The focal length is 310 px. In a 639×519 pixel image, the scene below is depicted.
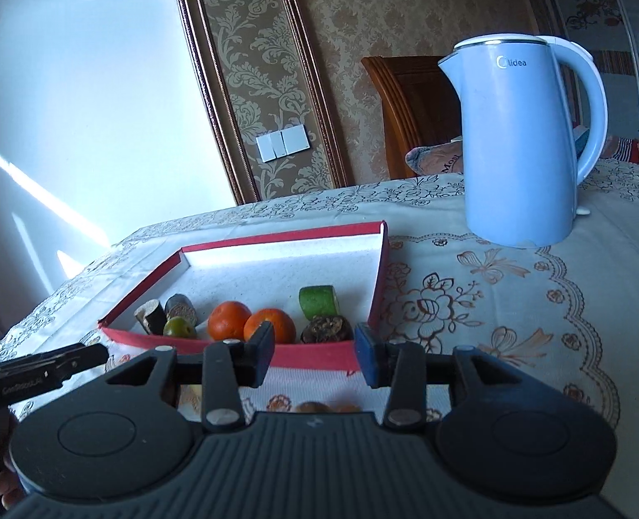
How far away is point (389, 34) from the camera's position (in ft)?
3.540

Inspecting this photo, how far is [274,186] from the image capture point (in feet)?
3.428

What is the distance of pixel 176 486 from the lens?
1.41 inches

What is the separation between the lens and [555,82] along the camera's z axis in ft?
0.700

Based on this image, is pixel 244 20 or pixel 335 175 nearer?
pixel 244 20

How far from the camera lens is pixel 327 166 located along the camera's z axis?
1.104 meters

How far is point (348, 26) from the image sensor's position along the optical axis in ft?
3.270

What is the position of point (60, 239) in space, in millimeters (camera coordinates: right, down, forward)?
(-934, -66, 827)

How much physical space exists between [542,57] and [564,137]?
0.090 metres

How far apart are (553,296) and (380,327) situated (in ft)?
0.525

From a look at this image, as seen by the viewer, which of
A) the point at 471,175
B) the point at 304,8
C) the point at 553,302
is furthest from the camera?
the point at 304,8

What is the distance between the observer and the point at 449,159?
0.950 meters

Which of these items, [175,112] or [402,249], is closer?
[402,249]

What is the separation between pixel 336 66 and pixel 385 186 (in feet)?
2.475

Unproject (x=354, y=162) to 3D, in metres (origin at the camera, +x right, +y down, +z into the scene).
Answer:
(0.139, -0.389, 1.196)

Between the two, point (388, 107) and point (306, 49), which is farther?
point (388, 107)

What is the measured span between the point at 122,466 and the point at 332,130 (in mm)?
1148

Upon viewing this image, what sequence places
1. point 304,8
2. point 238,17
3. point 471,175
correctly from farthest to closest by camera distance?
point 304,8, point 238,17, point 471,175

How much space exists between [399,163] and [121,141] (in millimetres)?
1051

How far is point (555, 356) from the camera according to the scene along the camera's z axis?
16.4cm

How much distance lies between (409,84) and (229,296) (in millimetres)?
1159

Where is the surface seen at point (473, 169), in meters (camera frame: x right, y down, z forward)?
(0.180, -0.104, 0.319)

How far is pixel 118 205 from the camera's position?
902mm
